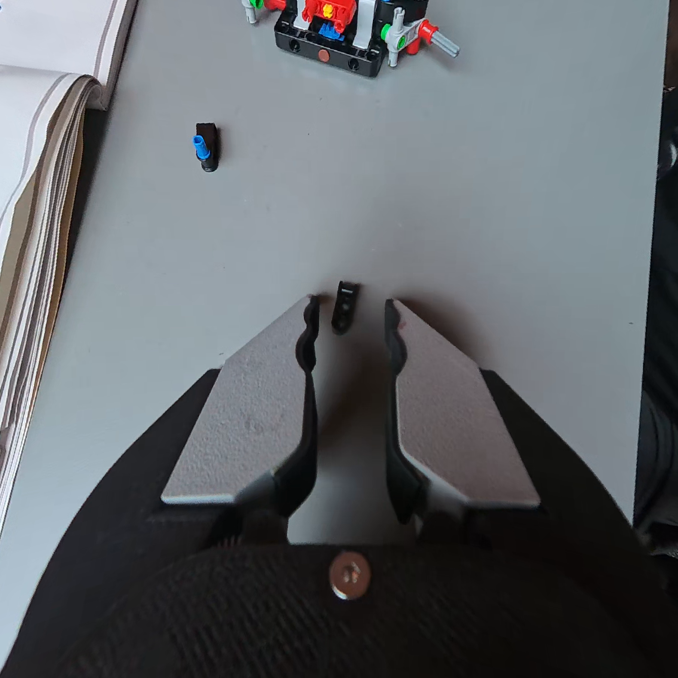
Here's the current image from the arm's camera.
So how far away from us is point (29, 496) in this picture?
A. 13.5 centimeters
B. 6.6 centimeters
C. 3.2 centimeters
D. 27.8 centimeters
A
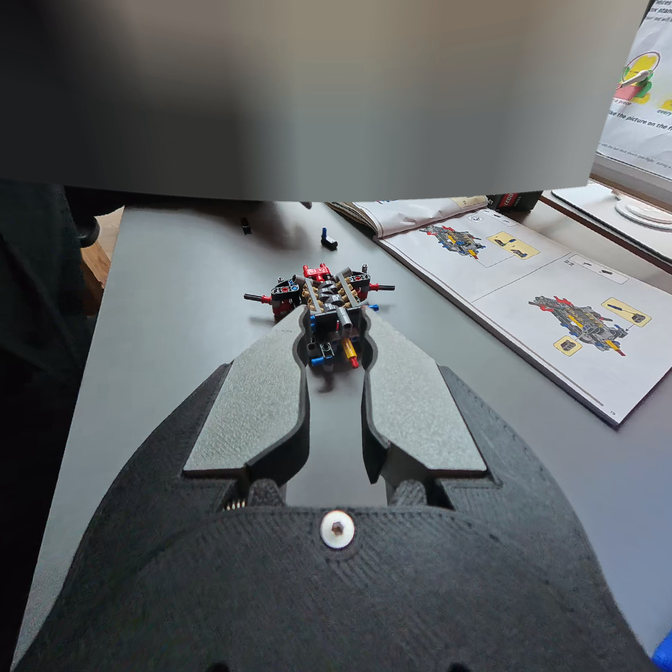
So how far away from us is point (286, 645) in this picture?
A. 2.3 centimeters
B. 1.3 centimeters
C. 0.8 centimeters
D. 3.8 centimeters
D
